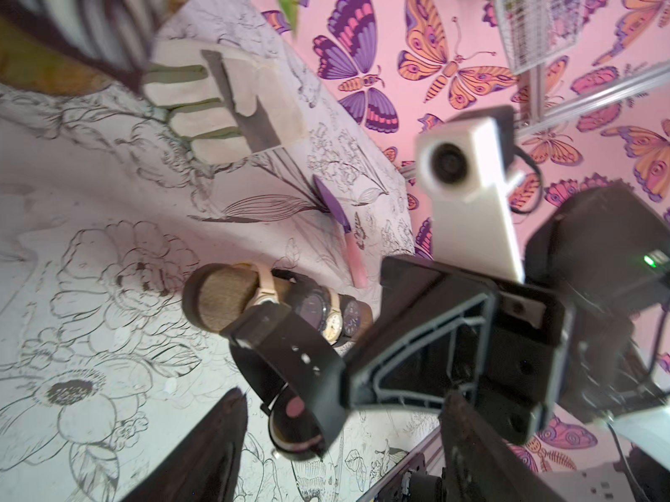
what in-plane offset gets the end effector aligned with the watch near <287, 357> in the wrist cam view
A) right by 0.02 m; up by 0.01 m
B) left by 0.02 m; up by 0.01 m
B
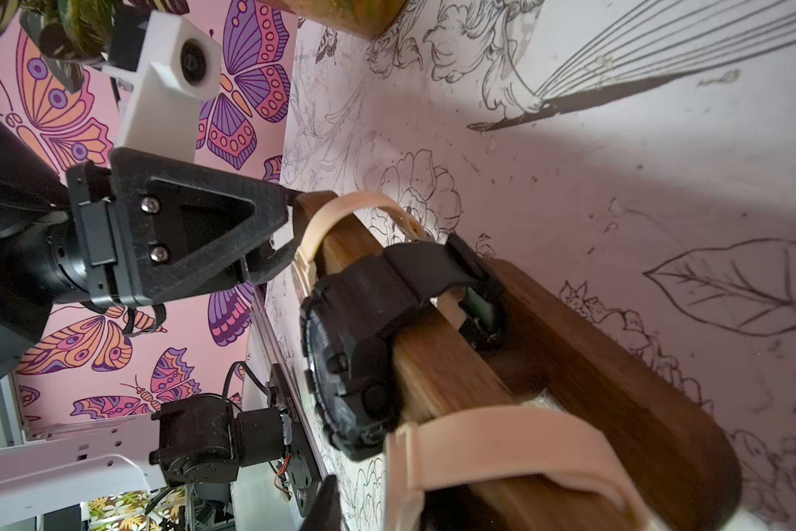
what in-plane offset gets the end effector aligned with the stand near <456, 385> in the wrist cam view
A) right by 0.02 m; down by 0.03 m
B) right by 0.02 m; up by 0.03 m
B
